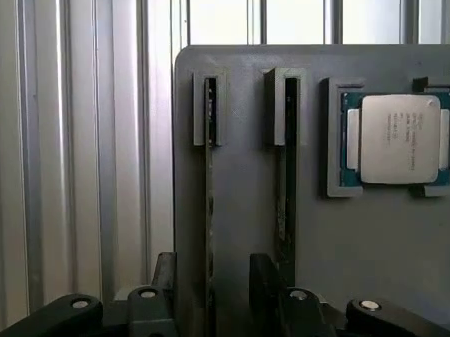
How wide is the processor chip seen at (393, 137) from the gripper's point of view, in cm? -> About 3.8 centimeters.
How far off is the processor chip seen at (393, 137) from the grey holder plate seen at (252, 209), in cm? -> About 7.5 centimeters.
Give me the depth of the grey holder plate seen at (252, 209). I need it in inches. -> About 7.9 inches.
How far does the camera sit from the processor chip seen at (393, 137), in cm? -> About 18.4 centimeters.
